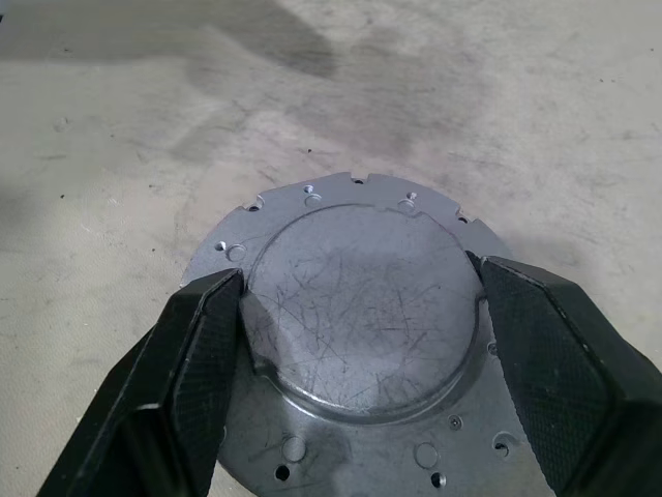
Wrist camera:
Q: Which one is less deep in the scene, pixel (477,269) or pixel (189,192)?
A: Pixel (477,269) is nearer the lens.
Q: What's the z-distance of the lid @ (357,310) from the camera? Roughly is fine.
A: It's about 9 cm away.
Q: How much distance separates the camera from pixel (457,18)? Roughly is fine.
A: It's about 23 cm away.
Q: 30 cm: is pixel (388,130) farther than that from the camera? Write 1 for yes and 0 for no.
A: 0
